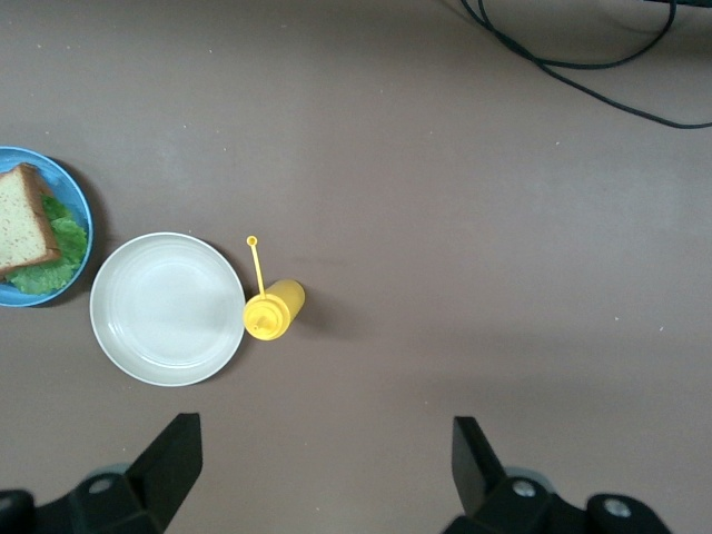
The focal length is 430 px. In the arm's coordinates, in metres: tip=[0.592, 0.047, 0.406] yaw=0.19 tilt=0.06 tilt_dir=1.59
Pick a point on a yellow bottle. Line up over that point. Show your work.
Yellow bottle: at (270, 310)
Going straight down, the gripper lands at: (344, 296)
Error right in the picture ≈ -0.070 m
Error up in the picture ≈ 0.004 m
Picture right, in the arm's axes = (cos(yaw), sin(yaw)) = (cos(0.19), sin(0.19)) = (0.982, 0.189)
Picture up, in the arm's axes = (-sin(yaw), cos(yaw)) = (-0.189, 0.982)
Move = error right * picture right + error up * picture up = -0.070 * (0.982, 0.189) + 0.004 * (-0.189, 0.982) = (-0.069, -0.009) m
Target = tip + move = (0.592, 0.047) + (-0.069, -0.009) = (0.523, 0.038) m
Distance to move = sqrt((-0.069)^2 + (-0.009)^2) = 0.070 m
Already lined up (within 0.02 m)? 0.070 >= 0.02, so no
